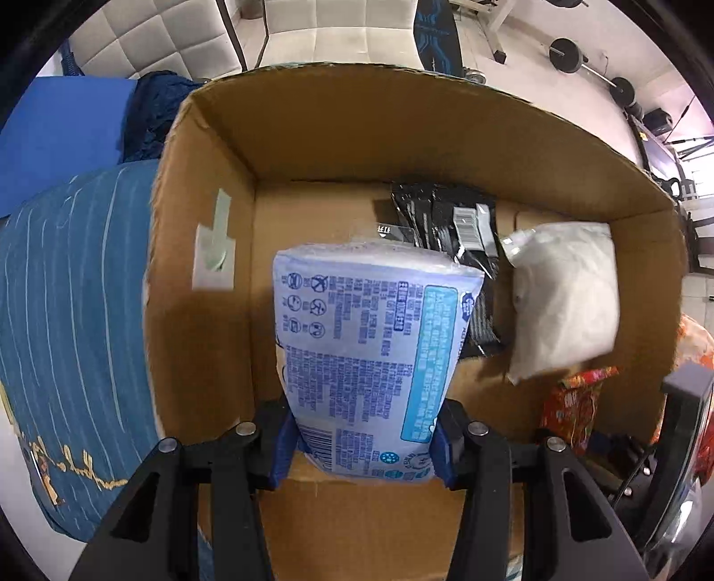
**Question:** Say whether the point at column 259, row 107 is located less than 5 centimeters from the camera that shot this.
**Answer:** no

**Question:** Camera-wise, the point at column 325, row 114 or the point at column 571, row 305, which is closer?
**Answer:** The point at column 325, row 114 is closer.

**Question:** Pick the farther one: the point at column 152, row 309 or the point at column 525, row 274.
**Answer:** It's the point at column 525, row 274.

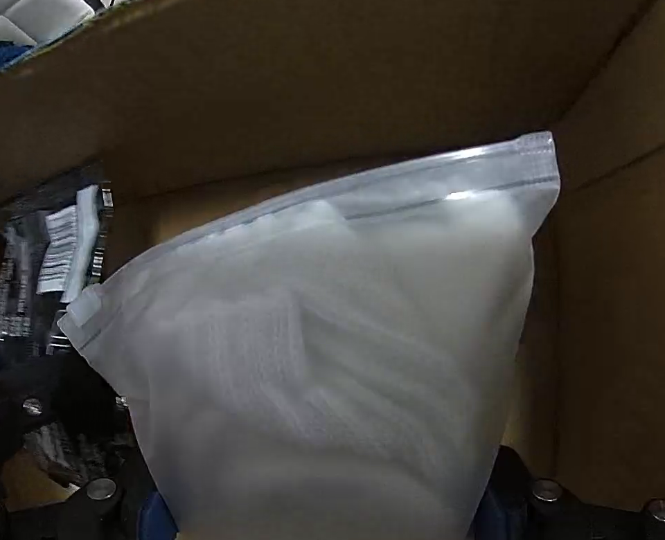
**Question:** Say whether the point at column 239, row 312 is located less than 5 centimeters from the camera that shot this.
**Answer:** no

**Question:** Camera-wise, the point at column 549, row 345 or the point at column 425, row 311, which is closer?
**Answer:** The point at column 425, row 311 is closer.

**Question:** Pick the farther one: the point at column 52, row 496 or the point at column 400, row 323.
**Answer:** It's the point at column 52, row 496.

